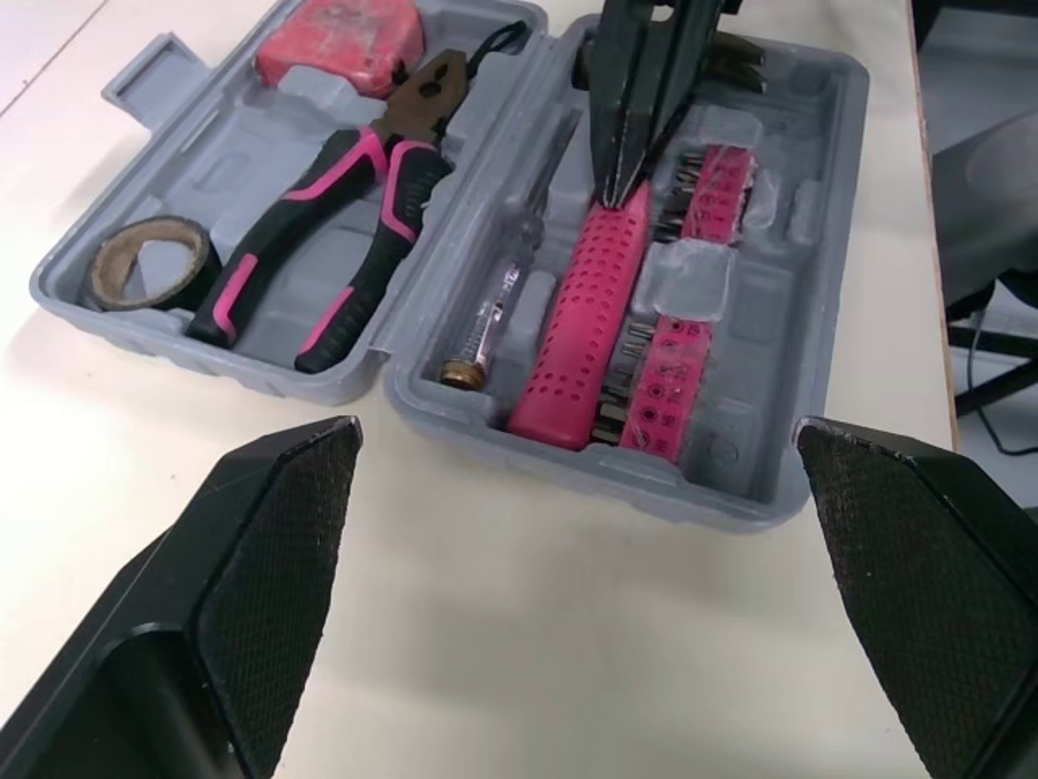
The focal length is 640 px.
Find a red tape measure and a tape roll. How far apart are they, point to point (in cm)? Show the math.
Red tape measure: at (343, 38), depth: about 26.4 cm
Tape roll: at (150, 262), depth: about 22.2 cm
Gap across the image: about 11.6 cm
Depth gap = 26.4 - 22.2 = 4.2 cm
Straight-line distance = sqrt(gap across the image^2 + depth gap^2) = sqrt(11.6^2 + 4.2^2) = 12.3 cm
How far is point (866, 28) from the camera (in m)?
0.286
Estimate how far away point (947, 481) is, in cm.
7.1
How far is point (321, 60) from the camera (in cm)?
26.0
